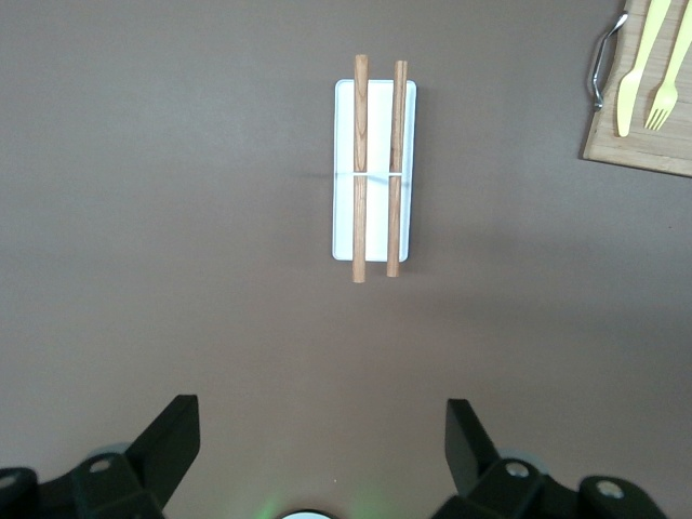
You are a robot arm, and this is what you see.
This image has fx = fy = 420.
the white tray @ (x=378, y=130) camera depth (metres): 0.56
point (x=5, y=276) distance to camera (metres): 0.63
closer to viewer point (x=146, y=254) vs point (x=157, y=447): point (x=157, y=447)
